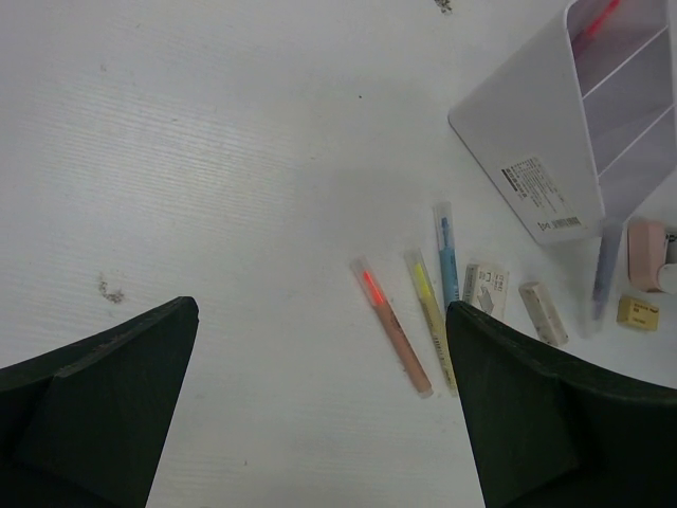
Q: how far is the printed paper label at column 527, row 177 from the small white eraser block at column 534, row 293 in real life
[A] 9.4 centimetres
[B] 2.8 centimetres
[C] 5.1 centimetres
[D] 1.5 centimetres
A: [A]
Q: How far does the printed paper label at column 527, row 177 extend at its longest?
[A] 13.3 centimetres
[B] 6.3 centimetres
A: [B]
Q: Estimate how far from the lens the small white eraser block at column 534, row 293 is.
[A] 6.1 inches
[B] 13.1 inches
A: [B]
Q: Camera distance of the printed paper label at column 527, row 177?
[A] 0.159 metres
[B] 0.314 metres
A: [B]
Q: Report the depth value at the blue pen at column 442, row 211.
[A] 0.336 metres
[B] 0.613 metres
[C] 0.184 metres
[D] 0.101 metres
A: [A]
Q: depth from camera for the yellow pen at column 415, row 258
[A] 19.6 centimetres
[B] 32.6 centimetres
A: [B]
